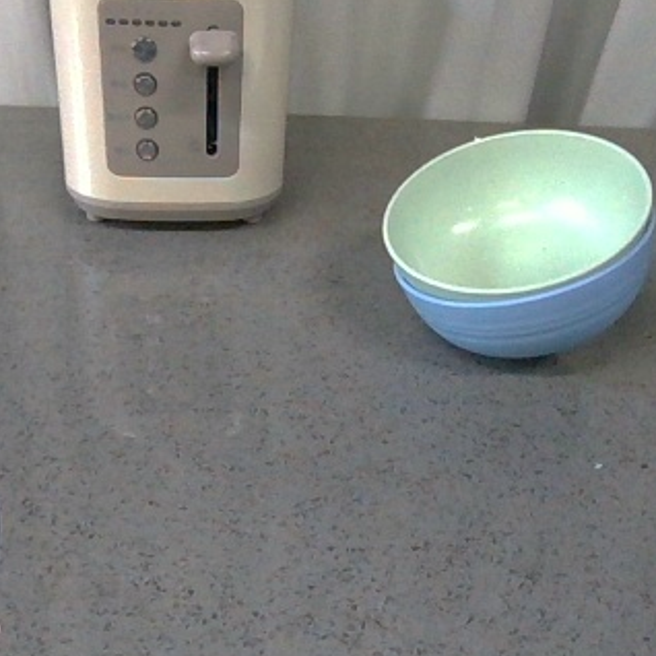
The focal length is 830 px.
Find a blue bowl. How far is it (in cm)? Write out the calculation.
Position in the image: (547, 322)
Edge pixels: (423, 320), (645, 276)
Size in pixels = sqrt((645 - 423)^2 + (320 - 276)^2) = 226 px
Physical size ≈ 11.0 cm
Depth = focal length * physical size / size in pixels = 830 * 11.0 / 226 = 40.4 cm
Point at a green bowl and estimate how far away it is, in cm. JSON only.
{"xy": [514, 213], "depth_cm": 48.6}
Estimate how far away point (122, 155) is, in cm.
52.2
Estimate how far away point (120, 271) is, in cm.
51.8
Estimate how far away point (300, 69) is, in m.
0.755
